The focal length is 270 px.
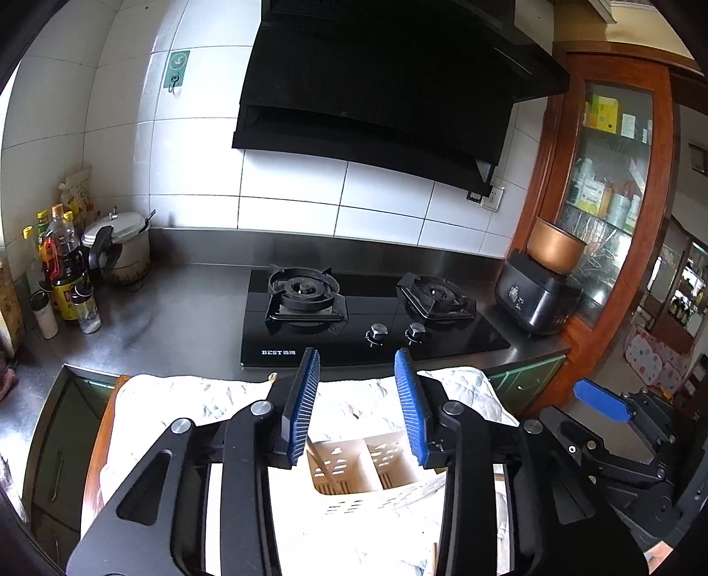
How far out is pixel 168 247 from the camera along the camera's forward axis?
2.443ft

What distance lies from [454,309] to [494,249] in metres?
0.533

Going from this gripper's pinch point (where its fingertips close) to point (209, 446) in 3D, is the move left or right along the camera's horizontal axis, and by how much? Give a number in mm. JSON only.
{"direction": "left", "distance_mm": 43}

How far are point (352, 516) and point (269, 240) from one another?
794 millimetres

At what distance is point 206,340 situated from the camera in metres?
0.525

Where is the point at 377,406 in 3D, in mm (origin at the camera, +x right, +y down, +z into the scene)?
(36, 210, 451)

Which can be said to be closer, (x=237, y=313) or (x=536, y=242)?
(x=237, y=313)

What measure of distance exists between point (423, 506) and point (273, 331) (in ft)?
1.566

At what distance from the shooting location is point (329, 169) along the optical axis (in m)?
0.810

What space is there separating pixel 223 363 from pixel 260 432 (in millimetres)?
496

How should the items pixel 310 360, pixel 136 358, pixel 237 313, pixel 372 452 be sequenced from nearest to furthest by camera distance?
pixel 310 360 → pixel 372 452 → pixel 136 358 → pixel 237 313

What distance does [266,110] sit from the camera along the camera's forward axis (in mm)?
619

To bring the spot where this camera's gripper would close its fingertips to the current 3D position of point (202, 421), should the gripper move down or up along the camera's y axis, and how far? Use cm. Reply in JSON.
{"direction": "down", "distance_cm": 17.4}

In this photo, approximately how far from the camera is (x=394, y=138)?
2.442 feet

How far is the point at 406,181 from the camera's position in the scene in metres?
0.895

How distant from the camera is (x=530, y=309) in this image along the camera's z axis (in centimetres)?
79.2

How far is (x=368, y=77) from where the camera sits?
60.3 centimetres

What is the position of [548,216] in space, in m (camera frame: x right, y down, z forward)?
(0.854, -0.318, 0.974)

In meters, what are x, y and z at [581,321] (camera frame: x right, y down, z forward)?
(0.885, 0.133, 0.800)

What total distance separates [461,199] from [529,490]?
1.085 m

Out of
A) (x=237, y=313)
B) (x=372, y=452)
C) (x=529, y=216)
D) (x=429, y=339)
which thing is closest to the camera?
(x=372, y=452)

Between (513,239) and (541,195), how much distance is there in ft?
0.857

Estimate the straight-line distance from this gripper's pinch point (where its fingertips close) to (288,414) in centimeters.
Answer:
5.9

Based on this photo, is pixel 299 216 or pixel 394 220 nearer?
pixel 299 216

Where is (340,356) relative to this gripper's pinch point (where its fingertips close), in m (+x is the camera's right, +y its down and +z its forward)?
(-0.036, 0.116, 0.455)

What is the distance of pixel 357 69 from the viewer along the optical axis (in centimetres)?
58.3
